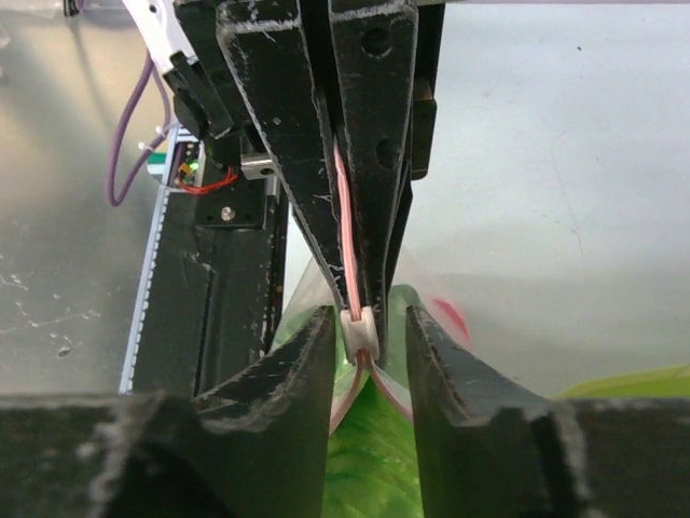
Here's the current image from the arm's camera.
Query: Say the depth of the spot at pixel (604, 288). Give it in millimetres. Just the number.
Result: 453
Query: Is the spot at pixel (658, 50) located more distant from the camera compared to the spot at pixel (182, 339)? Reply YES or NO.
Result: YES
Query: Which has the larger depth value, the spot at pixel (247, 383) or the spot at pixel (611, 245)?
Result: spot at pixel (611, 245)
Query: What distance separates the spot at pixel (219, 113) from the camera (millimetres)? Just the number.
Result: 414
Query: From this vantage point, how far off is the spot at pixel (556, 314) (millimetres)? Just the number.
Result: 443
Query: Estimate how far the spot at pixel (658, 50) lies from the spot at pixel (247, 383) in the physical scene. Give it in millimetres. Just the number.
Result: 736
